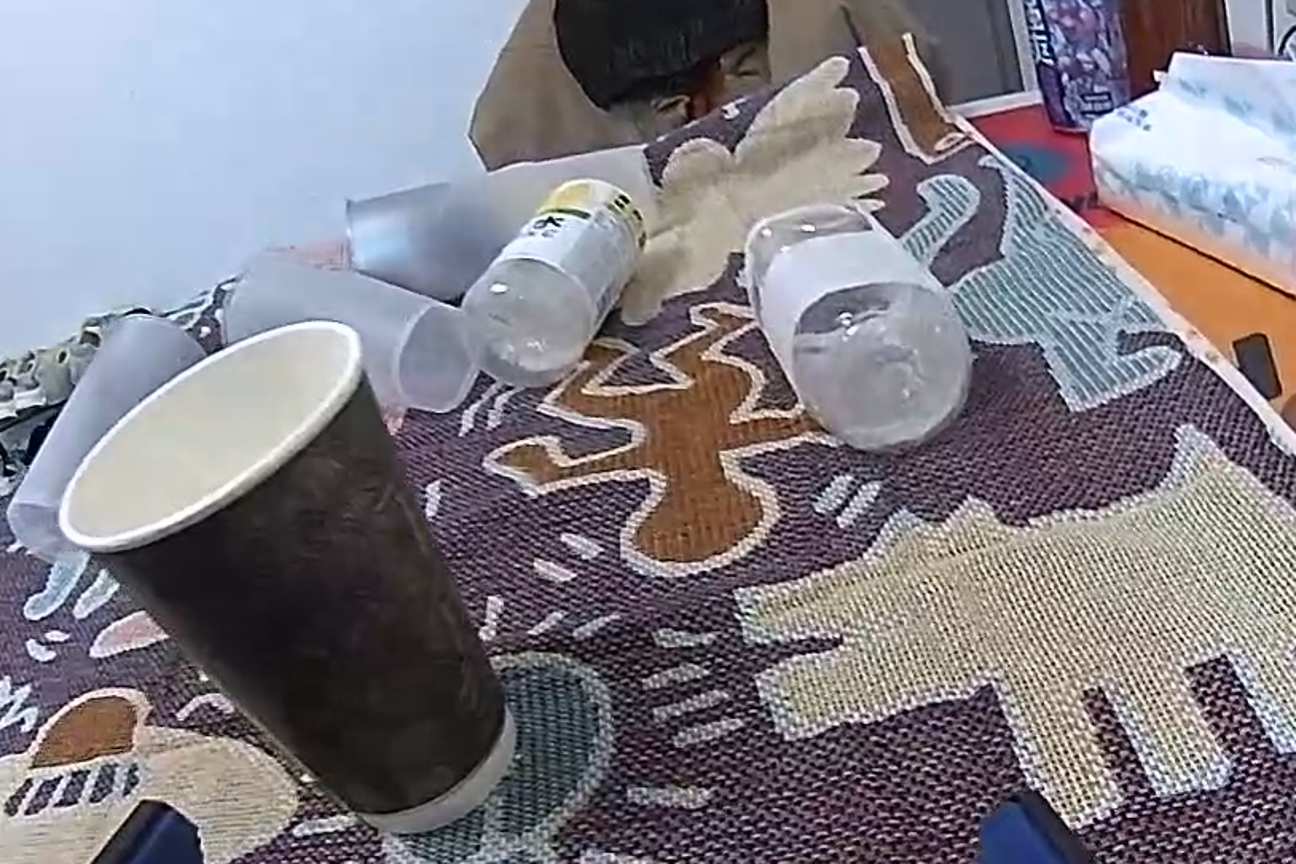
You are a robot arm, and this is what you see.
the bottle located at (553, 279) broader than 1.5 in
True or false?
True.
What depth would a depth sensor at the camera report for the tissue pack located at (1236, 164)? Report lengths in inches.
Around 13.5 in.
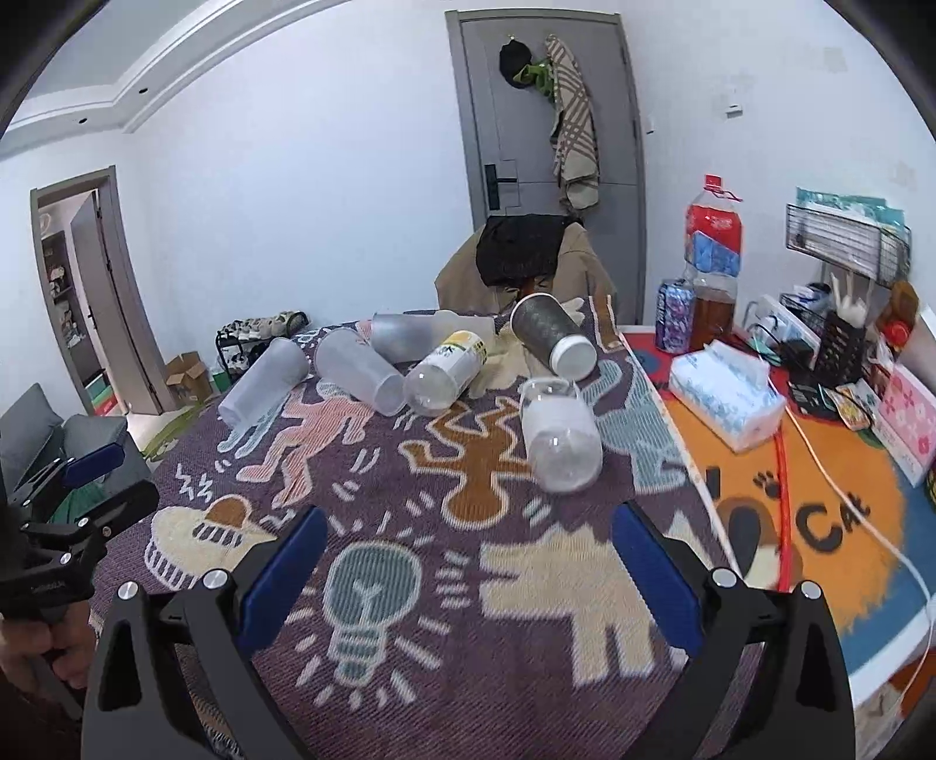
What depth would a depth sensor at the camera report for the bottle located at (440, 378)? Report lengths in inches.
Around 16.4 in.
